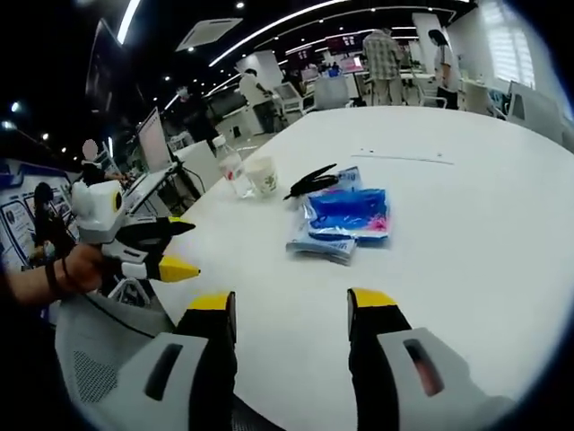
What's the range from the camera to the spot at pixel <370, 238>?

25.8 cm.

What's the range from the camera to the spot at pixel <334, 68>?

249.0 cm.

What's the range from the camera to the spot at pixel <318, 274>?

26.1 cm.

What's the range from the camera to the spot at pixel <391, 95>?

196.6 cm.

